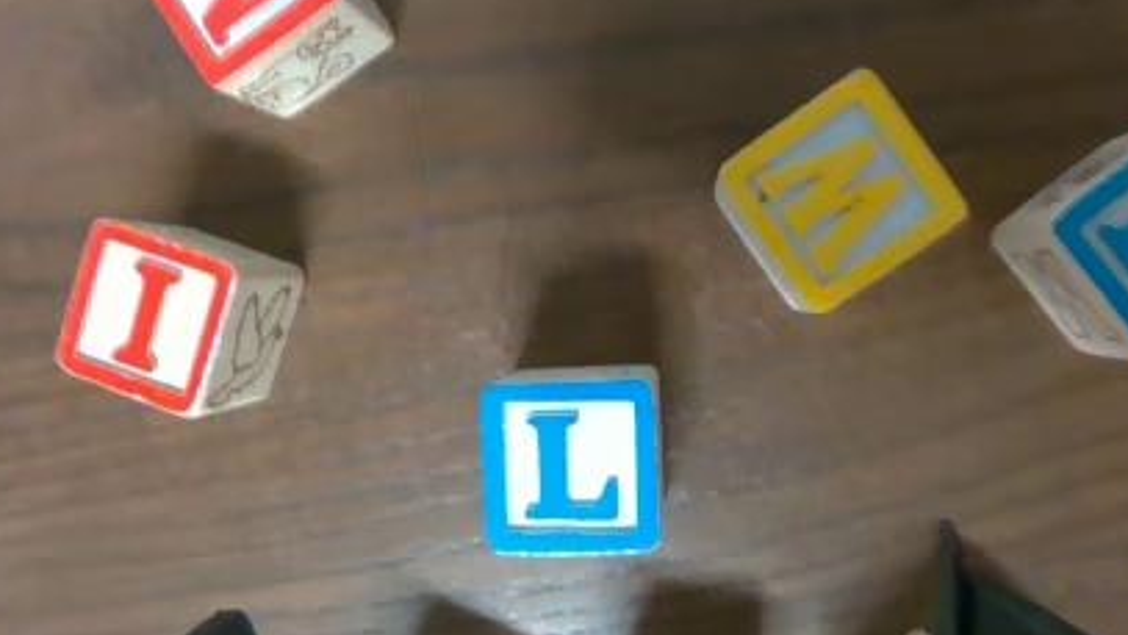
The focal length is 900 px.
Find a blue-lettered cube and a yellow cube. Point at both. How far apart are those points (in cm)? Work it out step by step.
Blue-lettered cube: pixel (569, 417), depth ≈ 15.4 cm
Yellow cube: pixel (835, 192), depth ≈ 14.7 cm
Difference across the image ≈ 5.7 cm
Depth difference = 15.4 − 14.7 = 0.7 cm
Total distance = √(difference across the image² + depth difference²) = √(5.7² + 0.7²) = 5.7 cm
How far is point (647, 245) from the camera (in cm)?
18.2
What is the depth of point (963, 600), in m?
0.090
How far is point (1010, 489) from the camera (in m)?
0.176
